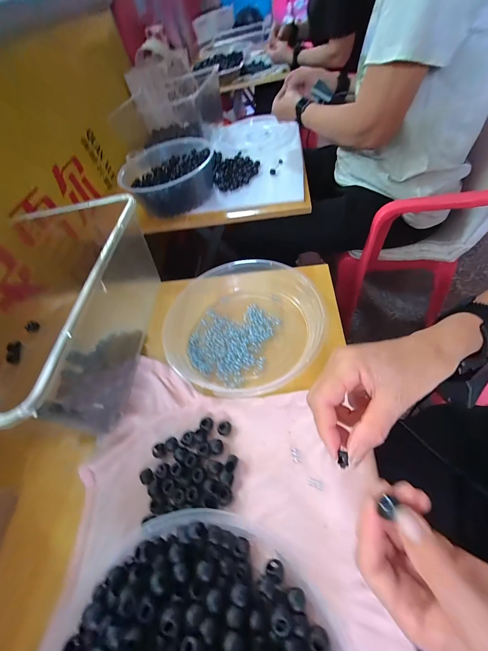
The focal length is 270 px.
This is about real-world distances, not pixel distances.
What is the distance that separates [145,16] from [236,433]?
5.733 ft

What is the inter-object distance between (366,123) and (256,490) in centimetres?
67.9

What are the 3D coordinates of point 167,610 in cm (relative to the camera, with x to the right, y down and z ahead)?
(-5.7, 21.3, 19.9)

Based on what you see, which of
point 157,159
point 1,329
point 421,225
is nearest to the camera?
point 1,329

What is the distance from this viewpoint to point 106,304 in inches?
15.80

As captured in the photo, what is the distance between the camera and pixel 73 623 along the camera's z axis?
0.690 feet

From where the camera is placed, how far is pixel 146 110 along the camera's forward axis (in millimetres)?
933

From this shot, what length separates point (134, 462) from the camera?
11.50 inches

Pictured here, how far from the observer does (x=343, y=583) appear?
212 mm

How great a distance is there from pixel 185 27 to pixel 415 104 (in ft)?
6.451

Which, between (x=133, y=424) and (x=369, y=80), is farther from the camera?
(x=369, y=80)

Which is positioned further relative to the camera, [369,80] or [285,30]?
[285,30]

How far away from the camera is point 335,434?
0.698 ft

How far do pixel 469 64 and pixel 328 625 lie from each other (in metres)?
0.771

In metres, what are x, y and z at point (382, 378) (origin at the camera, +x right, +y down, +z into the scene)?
(0.109, 0.042, 0.210)

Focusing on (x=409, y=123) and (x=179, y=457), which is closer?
(x=179, y=457)

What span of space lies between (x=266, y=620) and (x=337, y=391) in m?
0.177

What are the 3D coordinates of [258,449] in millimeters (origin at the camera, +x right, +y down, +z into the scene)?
(15, 130, 278)

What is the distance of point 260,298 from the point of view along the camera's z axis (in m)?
0.404

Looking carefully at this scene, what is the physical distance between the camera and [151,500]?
261 mm

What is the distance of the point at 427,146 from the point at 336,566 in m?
0.695

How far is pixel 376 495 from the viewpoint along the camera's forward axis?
187 mm

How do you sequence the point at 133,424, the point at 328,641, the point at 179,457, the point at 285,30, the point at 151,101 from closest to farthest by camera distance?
the point at 328,641
the point at 179,457
the point at 133,424
the point at 151,101
the point at 285,30
